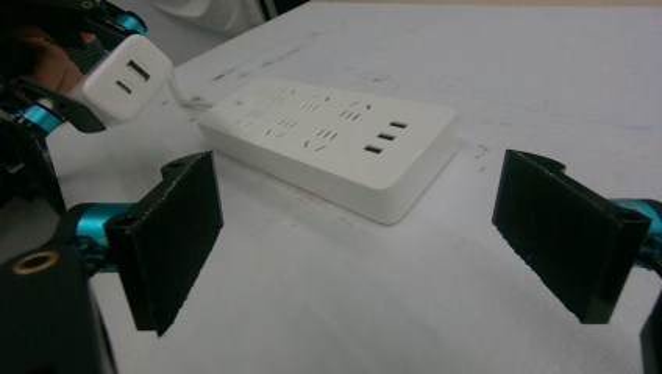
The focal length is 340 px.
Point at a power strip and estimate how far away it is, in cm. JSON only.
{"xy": [361, 147], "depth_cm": 21.4}
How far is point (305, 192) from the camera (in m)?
0.241
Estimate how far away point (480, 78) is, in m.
0.297
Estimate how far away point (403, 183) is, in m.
0.189
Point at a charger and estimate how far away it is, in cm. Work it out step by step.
Pixel: (116, 89)
Endpoints: (94, 112), (157, 49)
Size in pixels = sqrt((157 - 94)^2 + (112 - 49)^2) = 89 px
Real size ≈ 4.8 cm
Distance from the camera = focal length * real size / size in pixels = 340 * 4.8 / 89 = 18.3 cm
